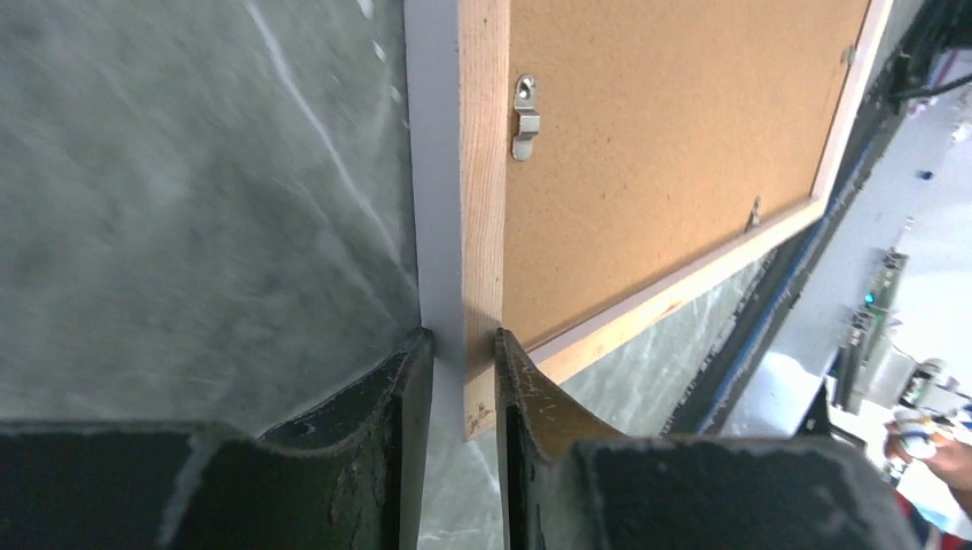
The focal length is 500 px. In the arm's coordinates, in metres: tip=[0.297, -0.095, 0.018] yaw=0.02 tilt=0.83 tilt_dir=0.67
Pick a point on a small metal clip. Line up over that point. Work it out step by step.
Small metal clip: pixel (524, 97)
Where the gripper would land: (464, 336)
Offset right in the picture ≈ 0.024 m
Offset up in the picture ≈ 0.067 m
Picture right, in the arm's axes = (cos(yaw), sin(yaw)) = (cos(0.02), sin(0.02)) = (1.000, 0.020)
Picture up, in the arm's axes = (-sin(yaw), cos(yaw)) = (-0.020, 1.000)
Move = offset right × picture right + offset up × picture up = 0.024 × (1.000, 0.020) + 0.067 × (-0.020, 1.000) = (0.023, 0.067) m
Target = tip + move = (0.297, -0.095) + (0.023, 0.067) = (0.320, -0.028) m
Length of the move = √(0.023² + 0.067²) = 0.071 m
Lined up already (within 0.02 m)? 0.071 ≥ 0.02, so no
